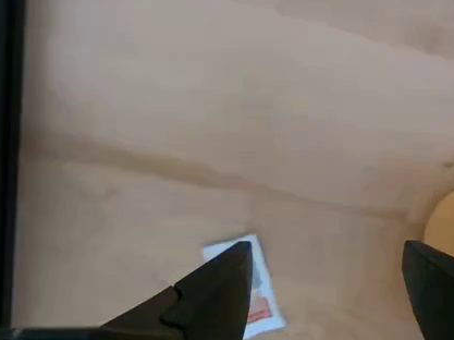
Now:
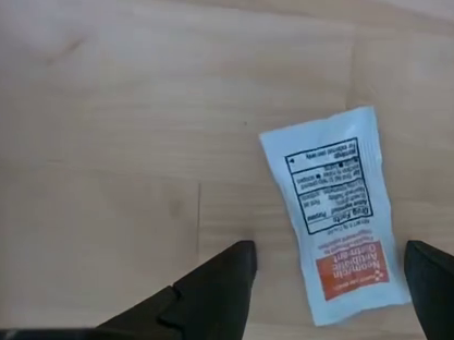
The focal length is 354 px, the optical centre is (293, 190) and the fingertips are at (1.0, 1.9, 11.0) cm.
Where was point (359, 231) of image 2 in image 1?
[256, 291]
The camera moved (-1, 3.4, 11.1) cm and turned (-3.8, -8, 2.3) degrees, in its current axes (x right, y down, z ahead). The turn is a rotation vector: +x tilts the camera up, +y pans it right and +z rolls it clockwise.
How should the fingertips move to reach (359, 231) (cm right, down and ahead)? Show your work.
Match in image 1: (256, 291)
Lens distortion: small
With the camera's turn undone = (256, 291) rotated by (3.8, 8, -2.3) degrees = (309, 266)
Parallax in x = 309 - 359 = -50 px
Pixels from centre = 309 - 293 = 16 px
Depth = (focal length * move right - pixels from centre * move ahead) / parallax = (354 * (-1) - 16 * 11.1) / (-50) = (-354 - 177.6) / (-50) = -531.6 / (-50) = 10.6 cm
Right of the camera = (x - centre x) * depth / focal length = (359 - 293) * 10.6 / 354 = 2.0 cm
Down from the camera = (y - centre y) * depth / focal length = (231 - 190) * 10.6 / 354 = 1.2 cm
From the fingertips = (right, down, depth) - fingertips = (2.0, 1.2, 10.6) - (1.0, 1.9, 11.0) = (1.0, -0.7, -0.4) cm
Between the fingers? yes
